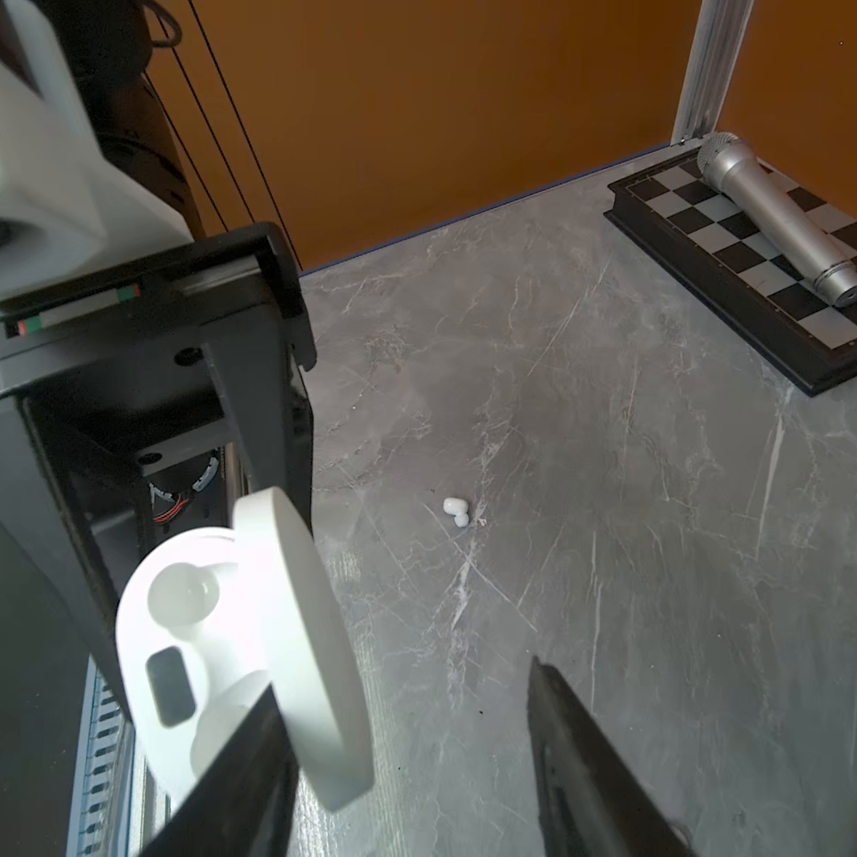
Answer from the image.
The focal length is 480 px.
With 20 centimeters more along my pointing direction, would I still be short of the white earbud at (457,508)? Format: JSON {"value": true}
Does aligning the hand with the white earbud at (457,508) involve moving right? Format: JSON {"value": true}
